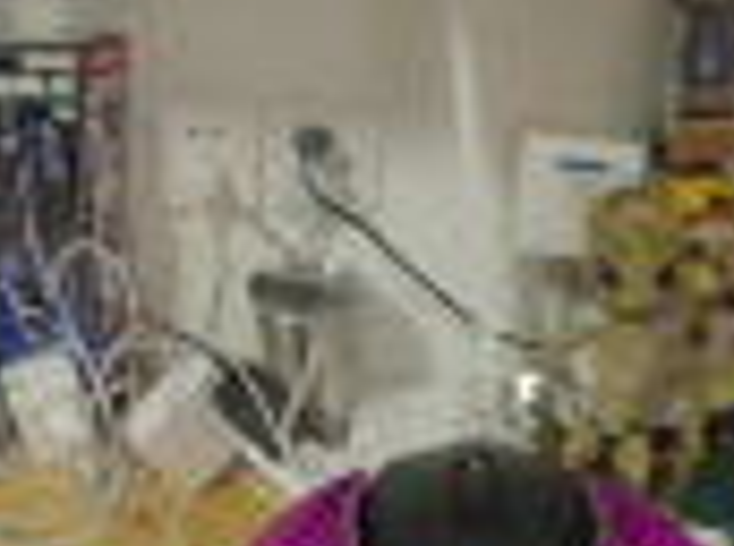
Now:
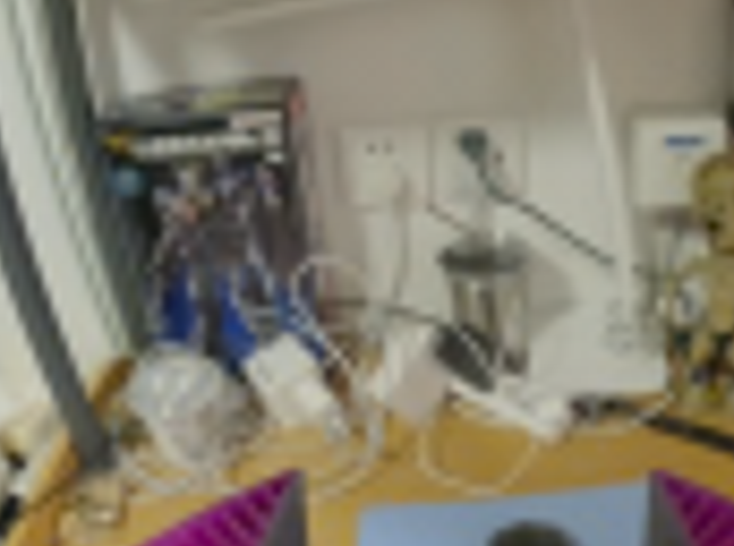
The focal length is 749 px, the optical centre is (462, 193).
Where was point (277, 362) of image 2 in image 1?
[38, 376]
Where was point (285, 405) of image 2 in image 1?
[36, 430]
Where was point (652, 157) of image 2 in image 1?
[540, 183]
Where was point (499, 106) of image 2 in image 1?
[355, 102]
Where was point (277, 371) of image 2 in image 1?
[33, 386]
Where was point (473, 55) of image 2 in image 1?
[329, 30]
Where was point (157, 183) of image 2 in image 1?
out of view
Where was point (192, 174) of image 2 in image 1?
out of view
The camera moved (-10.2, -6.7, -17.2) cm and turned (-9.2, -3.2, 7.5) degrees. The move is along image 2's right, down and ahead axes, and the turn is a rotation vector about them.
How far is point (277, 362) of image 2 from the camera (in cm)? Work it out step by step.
In image 1: (38, 376)
Lens distortion: too large to triangulate
Estimated depth ≈ 70.4 cm
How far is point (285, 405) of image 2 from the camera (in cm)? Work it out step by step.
In image 1: (36, 430)
Lens distortion: too large to triangulate
Estimated depth ≈ 69.5 cm
